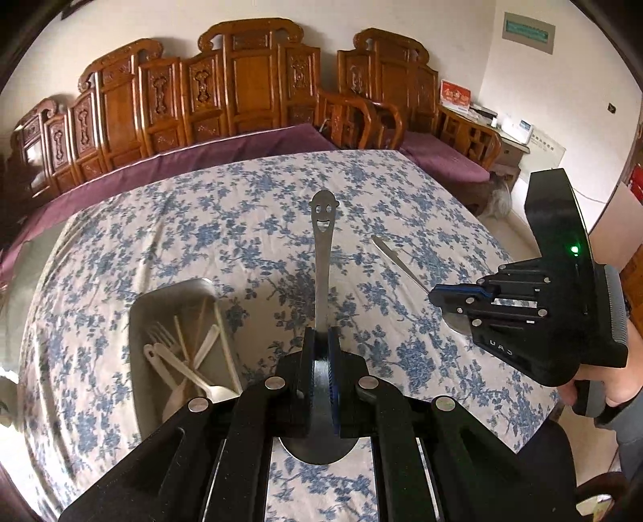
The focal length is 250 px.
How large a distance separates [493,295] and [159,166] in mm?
1160

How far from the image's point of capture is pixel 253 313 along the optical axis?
312 mm

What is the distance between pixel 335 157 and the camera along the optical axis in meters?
0.634

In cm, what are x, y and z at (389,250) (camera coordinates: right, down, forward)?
(11.4, -3.8, 40.3)

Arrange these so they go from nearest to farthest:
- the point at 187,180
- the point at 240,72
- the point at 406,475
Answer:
the point at 406,475 < the point at 187,180 < the point at 240,72

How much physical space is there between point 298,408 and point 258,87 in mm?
1316

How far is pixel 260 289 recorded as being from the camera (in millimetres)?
337

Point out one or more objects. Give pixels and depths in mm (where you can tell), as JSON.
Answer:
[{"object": "smiley-face handle", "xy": [323, 249]}, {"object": "desk", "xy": [241, 225], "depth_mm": 421}, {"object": "purple cushion", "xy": [201, 157], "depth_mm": 853}, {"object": "carved wooden bench", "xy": [241, 88], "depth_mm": 905}]

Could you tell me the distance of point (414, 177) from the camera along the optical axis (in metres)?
0.603

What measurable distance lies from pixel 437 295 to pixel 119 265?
49.4 centimetres

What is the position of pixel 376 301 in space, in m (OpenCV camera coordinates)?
(0.078, 0.040, 0.338)

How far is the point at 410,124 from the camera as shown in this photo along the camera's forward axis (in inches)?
49.82

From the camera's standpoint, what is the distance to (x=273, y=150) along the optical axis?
89.0 centimetres

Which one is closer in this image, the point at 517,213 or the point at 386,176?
the point at 386,176

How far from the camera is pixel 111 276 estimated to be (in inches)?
12.78

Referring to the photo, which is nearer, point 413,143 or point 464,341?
point 464,341

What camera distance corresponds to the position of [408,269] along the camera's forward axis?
0.380m

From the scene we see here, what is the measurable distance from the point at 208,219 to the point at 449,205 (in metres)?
0.541
